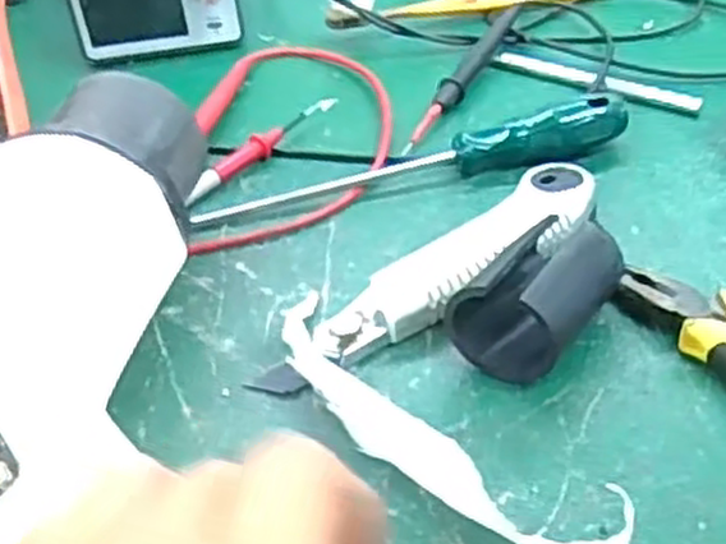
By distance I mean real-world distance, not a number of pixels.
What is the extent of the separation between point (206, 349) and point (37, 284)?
0.068 m

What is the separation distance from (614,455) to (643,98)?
0.249 m

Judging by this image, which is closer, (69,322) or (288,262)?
(69,322)

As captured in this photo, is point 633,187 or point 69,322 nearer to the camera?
point 69,322

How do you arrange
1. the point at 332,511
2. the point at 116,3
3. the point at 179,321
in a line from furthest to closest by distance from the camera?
the point at 116,3 → the point at 179,321 → the point at 332,511

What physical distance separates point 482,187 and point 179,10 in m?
0.240

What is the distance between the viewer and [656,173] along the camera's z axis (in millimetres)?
461

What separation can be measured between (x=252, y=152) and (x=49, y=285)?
0.491 feet

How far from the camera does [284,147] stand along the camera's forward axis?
1.666 feet

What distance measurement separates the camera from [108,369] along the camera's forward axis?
358 mm

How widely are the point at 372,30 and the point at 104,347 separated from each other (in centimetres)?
29.8

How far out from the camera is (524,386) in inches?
14.06

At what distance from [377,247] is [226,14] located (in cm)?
23.7

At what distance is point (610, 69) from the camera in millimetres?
543

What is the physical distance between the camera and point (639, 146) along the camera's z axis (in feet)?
1.577

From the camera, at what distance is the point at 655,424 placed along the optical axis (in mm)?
338

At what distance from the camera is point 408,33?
1.901ft

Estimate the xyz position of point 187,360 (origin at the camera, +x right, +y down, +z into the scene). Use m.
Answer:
(-0.069, 0.035, 0.383)

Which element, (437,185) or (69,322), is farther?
(437,185)

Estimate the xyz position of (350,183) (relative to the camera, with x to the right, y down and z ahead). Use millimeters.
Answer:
(-6, -43, 473)

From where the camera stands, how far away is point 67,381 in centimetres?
35.0

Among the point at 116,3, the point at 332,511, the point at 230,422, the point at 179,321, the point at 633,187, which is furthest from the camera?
the point at 116,3

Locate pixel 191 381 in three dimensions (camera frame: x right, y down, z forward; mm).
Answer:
(-66, 42, 374)
